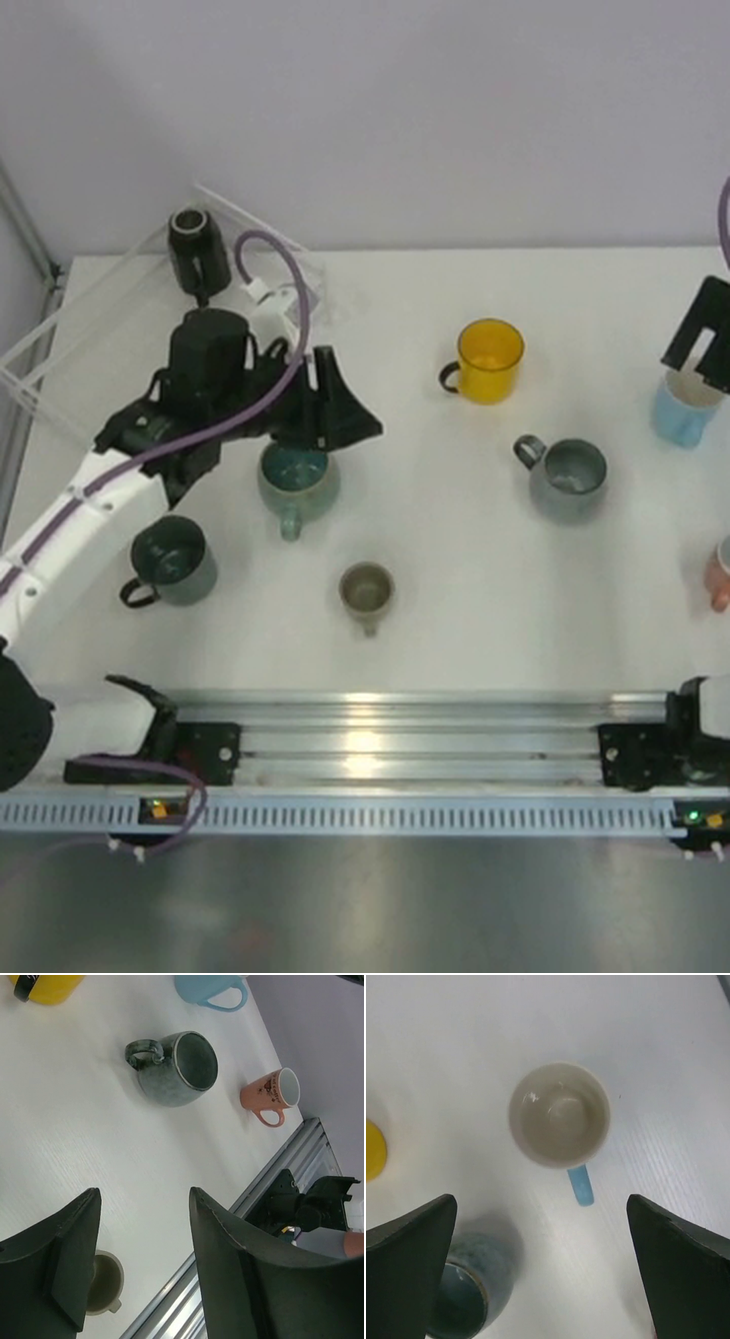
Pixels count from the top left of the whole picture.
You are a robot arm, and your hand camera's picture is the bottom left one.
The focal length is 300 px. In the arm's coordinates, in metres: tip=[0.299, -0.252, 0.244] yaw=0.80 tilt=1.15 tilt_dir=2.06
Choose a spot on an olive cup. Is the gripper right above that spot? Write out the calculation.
Olive cup: at (104, 1282)
Spot straight below the gripper: (33, 1203)
Gap right in the picture ≈ 0.079 m
Gap up in the picture ≈ -0.090 m
Picture right, in the arm's axes = (cos(yaw), sin(yaw)) = (cos(0.80), sin(0.80)) = (0.697, 0.717)
Picture up, in the arm's axes = (-sin(yaw), cos(yaw)) = (-0.717, 0.697)
Move = gap right × picture right + gap up × picture up = 0.079 × (0.697, 0.717) + (-0.090) × (-0.717, 0.697) = (0.120, -0.006) m
Target = tip + move = (0.299, -0.252) + (0.120, -0.006) = (0.419, -0.258) m
Distance to move = √(0.120² + (-0.006)²) = 0.120 m
Lined up (within 0.02 m)? 0.120 ≥ 0.02, so no
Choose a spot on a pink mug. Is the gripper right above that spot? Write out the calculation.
Pink mug: at (273, 1095)
Spot straight below the gripper: (33, 1203)
Gap right in the picture ≈ 0.367 m
Gap up in the picture ≈ 0.186 m
Picture right, in the arm's axes = (cos(yaw), sin(yaw)) = (cos(0.80), sin(0.80)) = (0.697, 0.717)
Picture up, in the arm's axes = (-sin(yaw), cos(yaw)) = (-0.717, 0.697)
Move = gap right × picture right + gap up × picture up = 0.367 × (0.697, 0.717) + 0.186 × (-0.717, 0.697) = (0.122, 0.393) m
Target = tip + move = (0.299, -0.252) + (0.122, 0.393) = (0.421, 0.141) m
Distance to move = √(0.122² + 0.393²) = 0.412 m
Lined up (within 0.02 m)? 0.412 ≥ 0.02, so no
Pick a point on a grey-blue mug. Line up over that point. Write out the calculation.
Grey-blue mug: at (180, 1067)
Spot straight below the gripper: (33, 1203)
Gap right in the picture ≈ 0.153 m
Gap up in the picture ≈ 0.175 m
Picture right, in the arm's axes = (cos(yaw), sin(yaw)) = (cos(0.80), sin(0.80)) = (0.697, 0.717)
Picture up, in the arm's axes = (-sin(yaw), cos(yaw)) = (-0.717, 0.697)
Move = gap right × picture right + gap up × picture up = 0.153 × (0.697, 0.717) + 0.175 × (-0.717, 0.697) = (-0.019, 0.232) m
Target = tip + move = (0.299, -0.252) + (-0.019, 0.232) = (0.280, -0.020) m
Distance to move = √((-0.019)² + 0.232²) = 0.233 m
Lined up before the move (within 0.02 m)? 0.233 ≥ 0.02, so no
